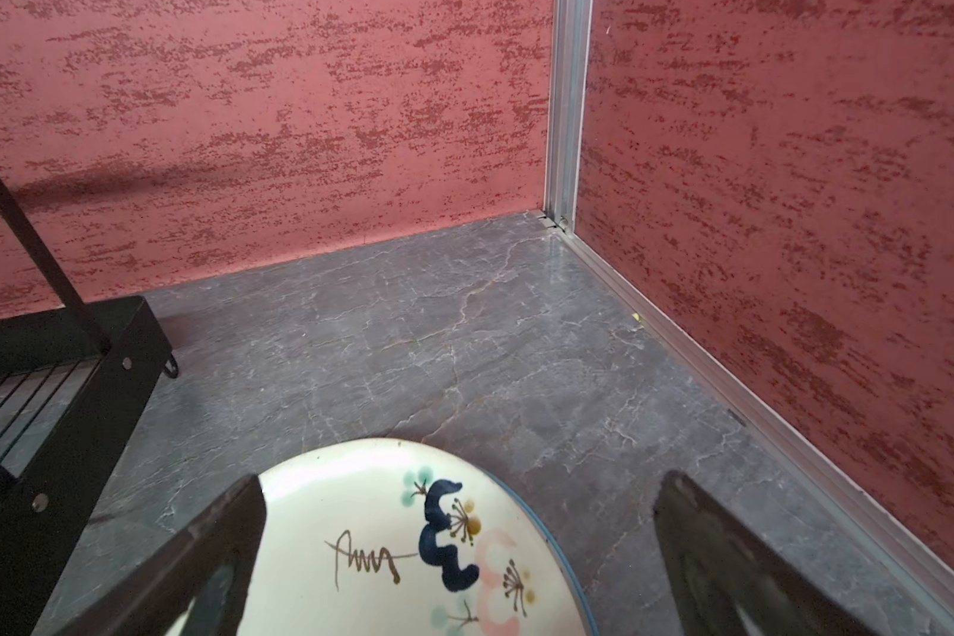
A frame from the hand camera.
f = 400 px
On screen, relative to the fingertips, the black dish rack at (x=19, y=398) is higher.
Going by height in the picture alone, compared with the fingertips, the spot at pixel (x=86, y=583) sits lower.
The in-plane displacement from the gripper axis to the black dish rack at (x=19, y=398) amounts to 33 cm left and 13 cm down.
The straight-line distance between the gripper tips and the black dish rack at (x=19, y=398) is 39 cm.
